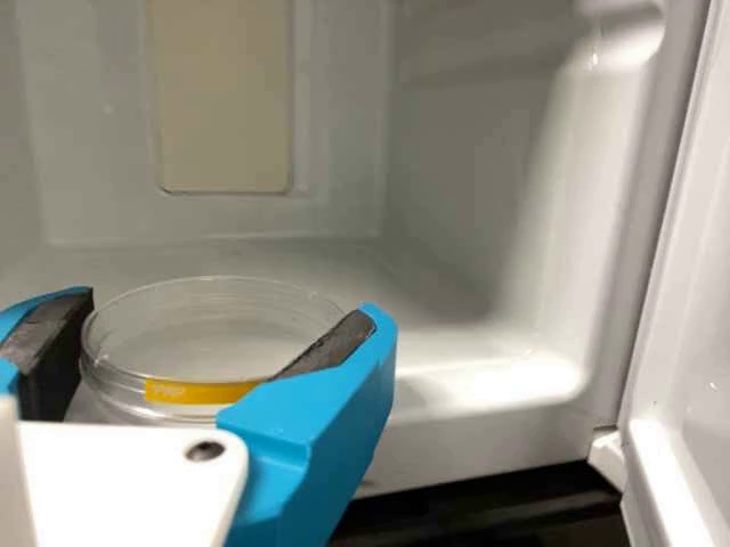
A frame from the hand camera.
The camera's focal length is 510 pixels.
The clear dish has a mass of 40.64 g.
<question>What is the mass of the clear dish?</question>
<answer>The clear dish has a mass of 40.64 g.</answer>
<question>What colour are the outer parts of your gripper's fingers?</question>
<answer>They are bright blue.</answer>
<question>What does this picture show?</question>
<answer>Your gripper is holding a clear round dish at the opening of a white, box-like chamber with its door open.</answer>
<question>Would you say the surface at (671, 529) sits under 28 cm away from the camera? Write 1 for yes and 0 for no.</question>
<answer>1</answer>
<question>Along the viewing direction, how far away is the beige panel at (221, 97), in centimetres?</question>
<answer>37.9 cm</answer>
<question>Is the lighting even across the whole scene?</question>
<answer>No, there are bright patches on the right and darker, shadowed areas elsewhere.</answer>
